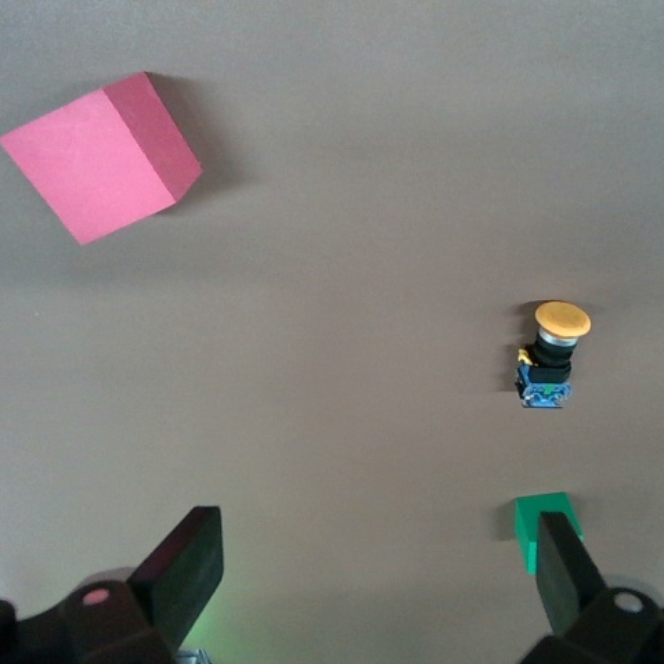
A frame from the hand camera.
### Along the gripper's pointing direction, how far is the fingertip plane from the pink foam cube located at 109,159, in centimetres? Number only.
10.7

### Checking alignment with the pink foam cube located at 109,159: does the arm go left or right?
left

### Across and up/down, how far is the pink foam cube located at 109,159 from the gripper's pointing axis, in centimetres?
left 13.8, up 14.0

